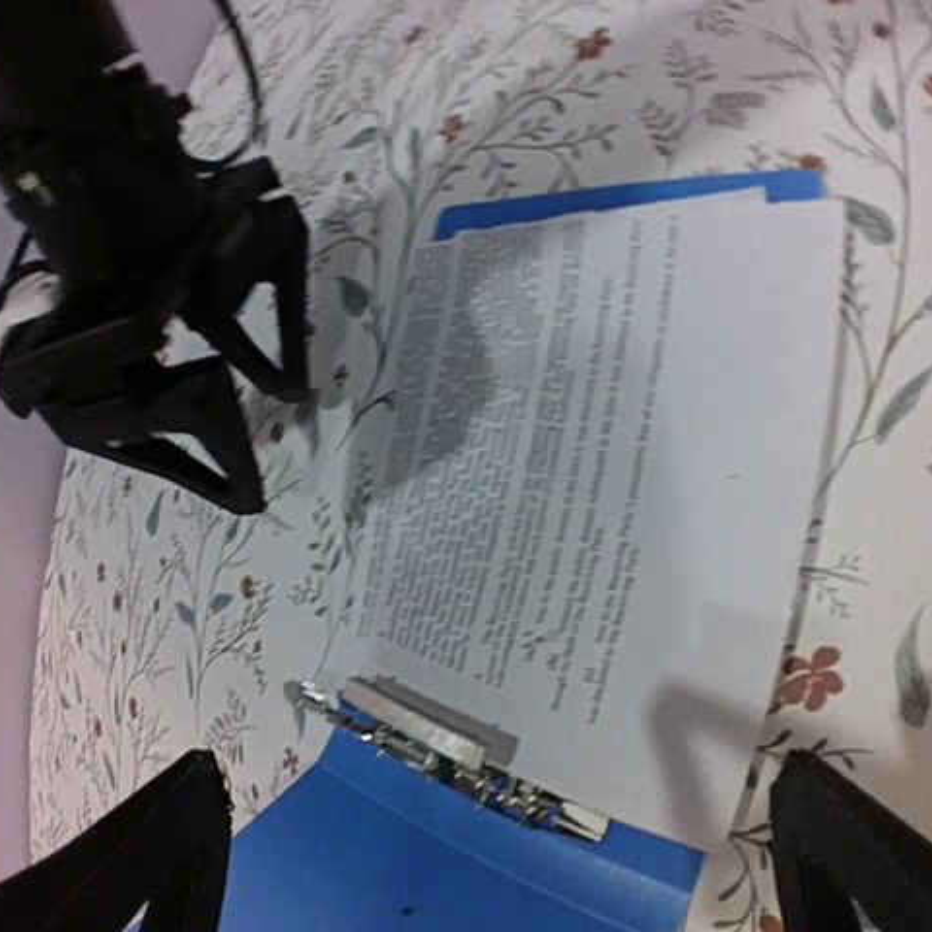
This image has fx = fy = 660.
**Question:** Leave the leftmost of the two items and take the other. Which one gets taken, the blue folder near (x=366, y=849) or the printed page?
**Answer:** The printed page.

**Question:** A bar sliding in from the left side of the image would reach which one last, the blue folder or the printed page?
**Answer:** The printed page.

